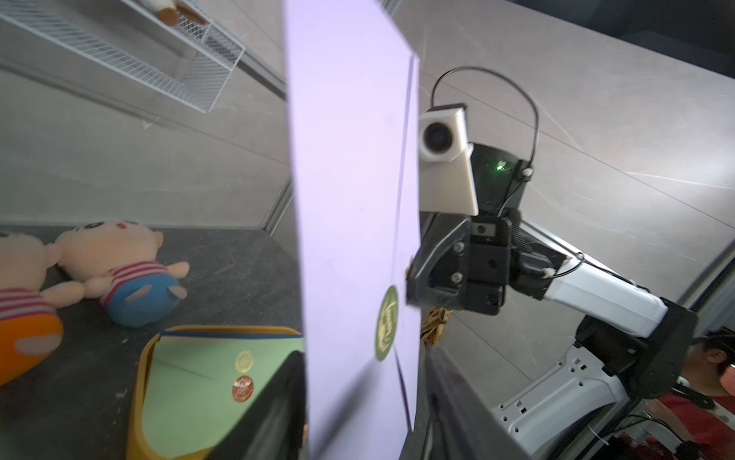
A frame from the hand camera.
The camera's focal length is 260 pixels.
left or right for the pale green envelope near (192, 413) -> The pale green envelope near (192, 413)? left.
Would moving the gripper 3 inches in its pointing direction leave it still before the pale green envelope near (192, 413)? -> Yes.
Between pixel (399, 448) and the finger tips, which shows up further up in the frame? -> In the frame, the finger tips appear further up.
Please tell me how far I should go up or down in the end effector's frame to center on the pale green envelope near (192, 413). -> The gripper should go 0.241 metres down.
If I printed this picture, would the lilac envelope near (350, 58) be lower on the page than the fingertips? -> No.
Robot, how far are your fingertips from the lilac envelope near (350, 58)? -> About 0.093 metres from the lilac envelope near (350, 58).
